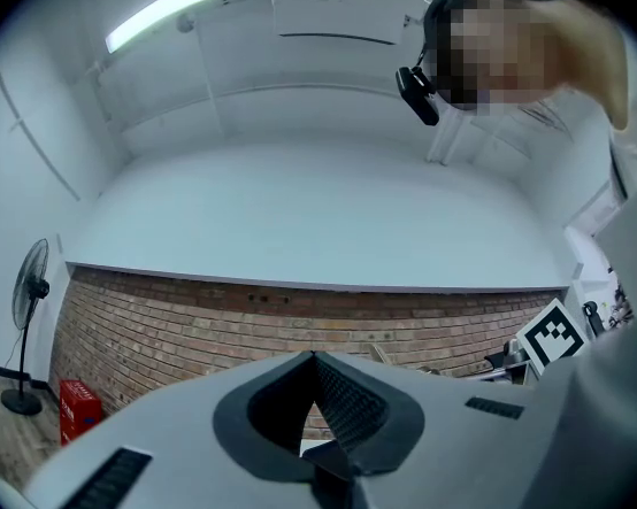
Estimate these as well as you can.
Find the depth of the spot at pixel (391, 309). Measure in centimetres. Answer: 91.7 centimetres.
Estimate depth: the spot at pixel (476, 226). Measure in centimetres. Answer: 114.6 centimetres or so.
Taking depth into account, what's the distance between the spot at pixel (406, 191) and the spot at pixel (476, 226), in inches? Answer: Just about 26.7 inches.
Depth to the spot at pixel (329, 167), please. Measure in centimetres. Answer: 137.3 centimetres or so.
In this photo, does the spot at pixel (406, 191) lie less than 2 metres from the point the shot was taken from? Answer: Yes
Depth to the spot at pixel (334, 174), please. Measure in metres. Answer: Estimated at 1.325 metres.
